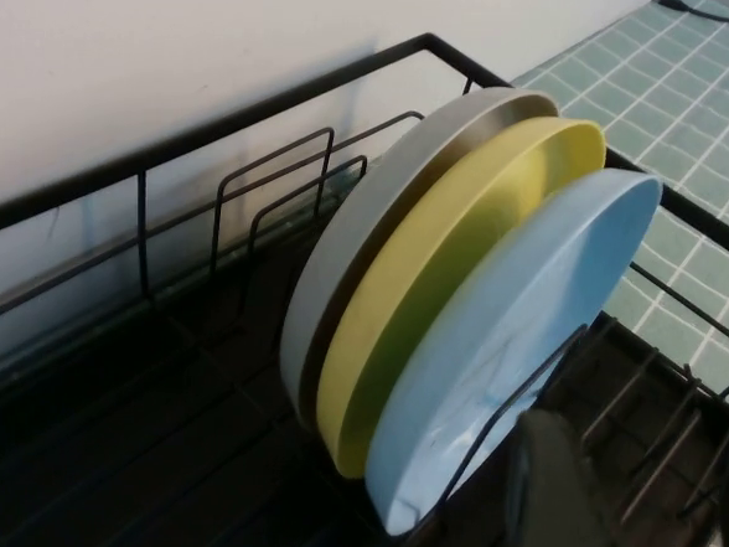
> I'm trying to tell which is farther from the camera, the spot at (553,498) or the spot at (468,500).
The spot at (468,500)
> what is distance of the spot at (37,433) to the camera
A rough figure will do.
38 cm
> I want to know how far the spot at (20,60) is from the camera. A rough figure will do.
29 cm
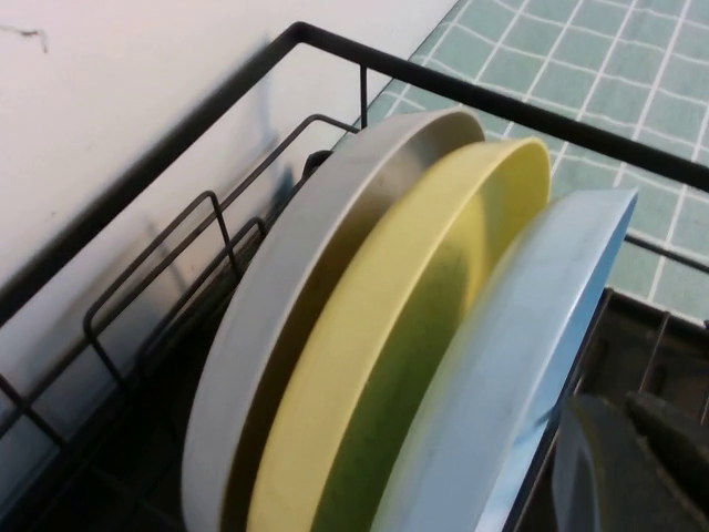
> I'm trying to tell which is farther from the camera, the spot at (18,93) or the spot at (675,167).
The spot at (675,167)
> what is distance of the spot at (598,435) to the camera
A rough figure will do.
10 cm
> I want to know how far the spot at (470,34) is from the camera. A rough figure will do.
60 cm
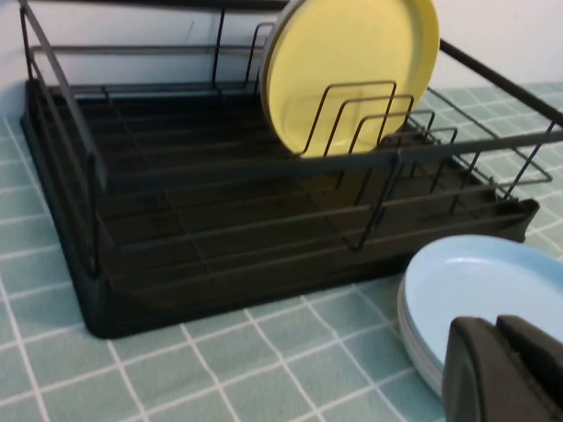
> I'm trying to tell which is farther from the camera, the spot at (98,30) or the spot at (116,336).
The spot at (98,30)
> what is distance of the spot at (32,112) to the camera
A rough figure will do.
53 cm
> I want to know how far the spot at (522,81) is from the camera. A rough figure will do.
93 cm
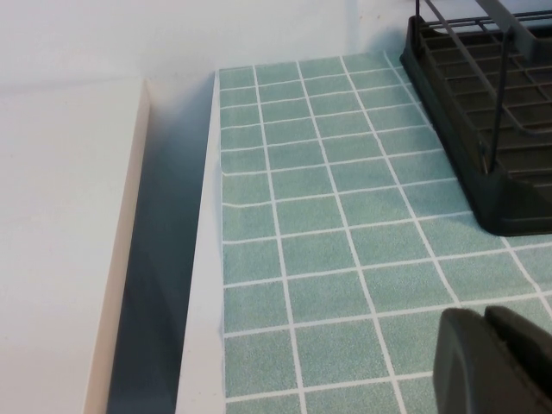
> I'm trying to tell which is farther from the camera, the spot at (512,67) or the spot at (467,254).
The spot at (512,67)
> what is distance of the spot at (434,147) to the camera
A rough figure will do.
45 cm
> I want to know how far the spot at (52,49) is from the camera. A rough figure will do.
59 cm
